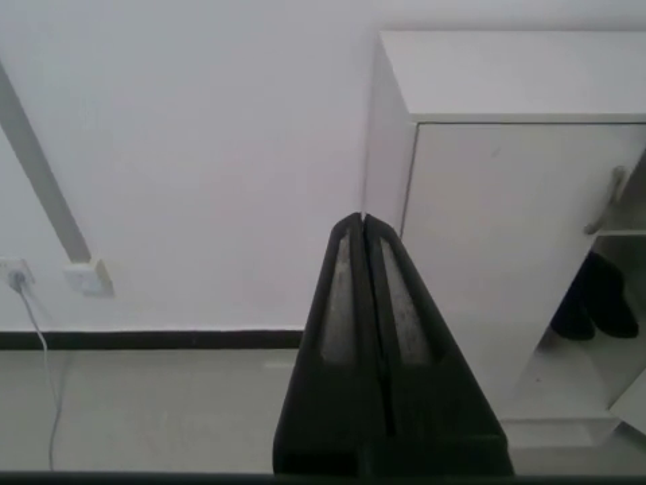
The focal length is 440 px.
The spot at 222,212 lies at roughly 917 millimeters from the camera.
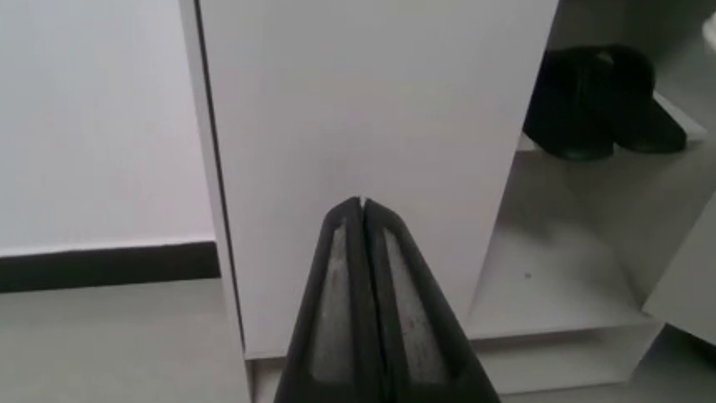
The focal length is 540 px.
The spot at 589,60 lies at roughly 677 millimeters from the camera.
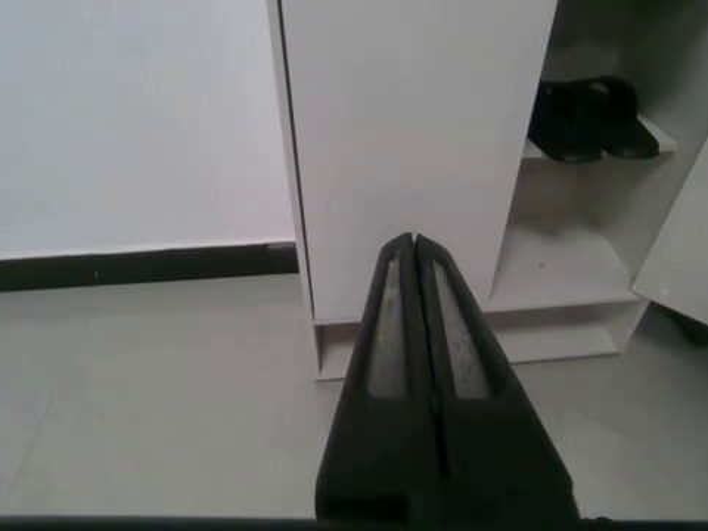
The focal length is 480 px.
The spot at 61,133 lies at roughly 811 millimeters from the camera.
